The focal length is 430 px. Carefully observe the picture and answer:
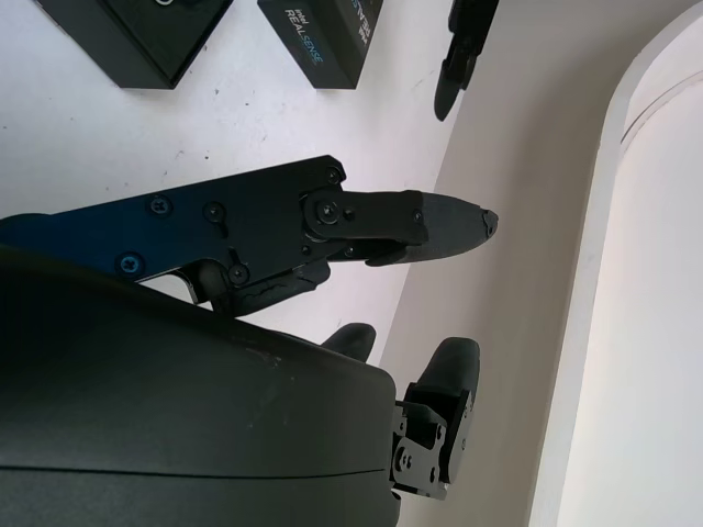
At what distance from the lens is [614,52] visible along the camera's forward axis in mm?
616

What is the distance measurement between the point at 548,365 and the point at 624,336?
4.40 inches

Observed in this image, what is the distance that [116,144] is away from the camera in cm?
22.0

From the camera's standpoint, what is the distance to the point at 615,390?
1.669ft

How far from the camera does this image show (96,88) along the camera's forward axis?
20.5 centimetres

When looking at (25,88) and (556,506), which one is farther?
(556,506)

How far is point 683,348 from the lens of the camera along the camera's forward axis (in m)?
0.508

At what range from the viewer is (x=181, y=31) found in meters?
0.196

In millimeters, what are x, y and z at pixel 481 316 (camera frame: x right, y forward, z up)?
(150, 538, -65)

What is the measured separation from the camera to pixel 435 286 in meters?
0.563

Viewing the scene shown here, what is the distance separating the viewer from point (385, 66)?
436 mm

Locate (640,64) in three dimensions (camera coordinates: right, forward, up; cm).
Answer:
(34.9, 53.2, 25.0)

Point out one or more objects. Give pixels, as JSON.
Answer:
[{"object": "lid", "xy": [323, 34]}]

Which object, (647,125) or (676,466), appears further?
(647,125)

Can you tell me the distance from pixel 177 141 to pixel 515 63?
56.7 cm

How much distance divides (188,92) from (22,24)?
8.7cm

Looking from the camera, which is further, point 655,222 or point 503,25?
point 503,25

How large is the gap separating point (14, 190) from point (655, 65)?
668mm
